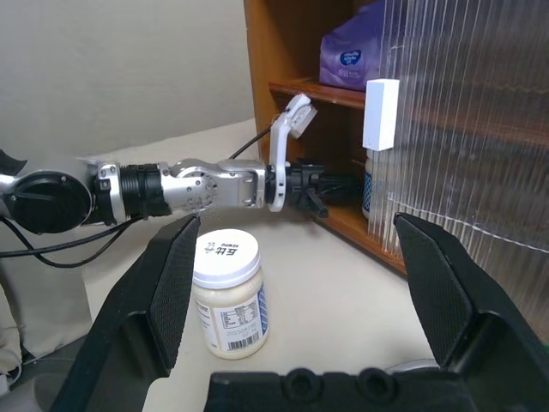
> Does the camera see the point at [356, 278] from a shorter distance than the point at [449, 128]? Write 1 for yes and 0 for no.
0
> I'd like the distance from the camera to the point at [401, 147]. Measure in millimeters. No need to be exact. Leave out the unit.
288
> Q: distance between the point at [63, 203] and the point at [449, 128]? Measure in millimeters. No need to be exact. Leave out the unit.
316
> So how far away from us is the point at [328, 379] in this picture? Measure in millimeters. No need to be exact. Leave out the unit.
62
